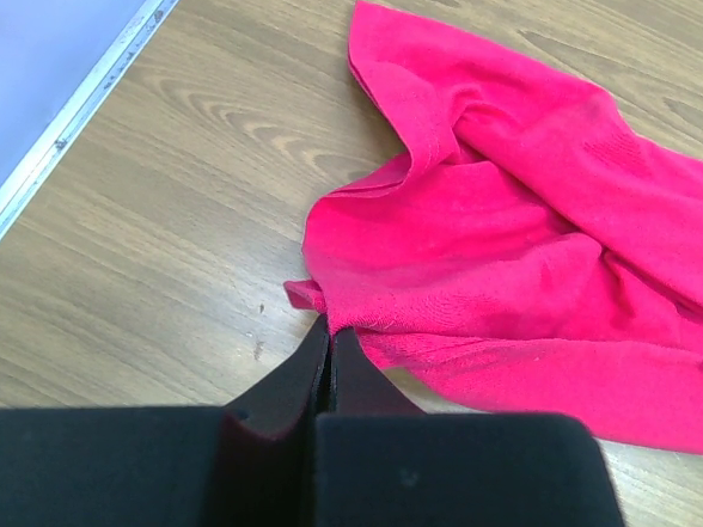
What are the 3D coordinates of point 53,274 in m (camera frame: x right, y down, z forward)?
(-0.180, 0.006, 0.281)

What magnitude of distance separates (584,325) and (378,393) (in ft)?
0.782

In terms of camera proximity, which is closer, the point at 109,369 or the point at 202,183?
the point at 109,369

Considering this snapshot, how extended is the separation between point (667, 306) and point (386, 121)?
214mm

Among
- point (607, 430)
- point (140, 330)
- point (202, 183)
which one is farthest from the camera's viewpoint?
point (202, 183)

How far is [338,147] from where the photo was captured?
0.317 metres

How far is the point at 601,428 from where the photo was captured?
0.254 meters

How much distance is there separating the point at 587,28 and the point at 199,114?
11.87 inches

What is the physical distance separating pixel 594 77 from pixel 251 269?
292 millimetres

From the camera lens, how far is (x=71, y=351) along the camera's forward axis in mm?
272

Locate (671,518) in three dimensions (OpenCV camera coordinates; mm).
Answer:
(197, 156, 281)

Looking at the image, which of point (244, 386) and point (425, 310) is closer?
point (425, 310)

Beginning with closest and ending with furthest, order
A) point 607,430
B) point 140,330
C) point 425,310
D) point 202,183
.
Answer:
point 425,310
point 607,430
point 140,330
point 202,183

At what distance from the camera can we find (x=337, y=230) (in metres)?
0.295

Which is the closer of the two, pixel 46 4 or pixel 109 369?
pixel 109 369

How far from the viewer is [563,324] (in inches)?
10.83

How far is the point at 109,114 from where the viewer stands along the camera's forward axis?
308 millimetres

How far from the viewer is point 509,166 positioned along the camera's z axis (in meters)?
0.299

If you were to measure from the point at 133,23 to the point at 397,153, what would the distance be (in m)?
0.214

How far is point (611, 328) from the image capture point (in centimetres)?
28.2

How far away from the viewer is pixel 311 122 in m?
0.320

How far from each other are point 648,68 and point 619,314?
0.678 ft

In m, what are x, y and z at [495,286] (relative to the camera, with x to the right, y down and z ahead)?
(0.077, 0.012, 0.248)
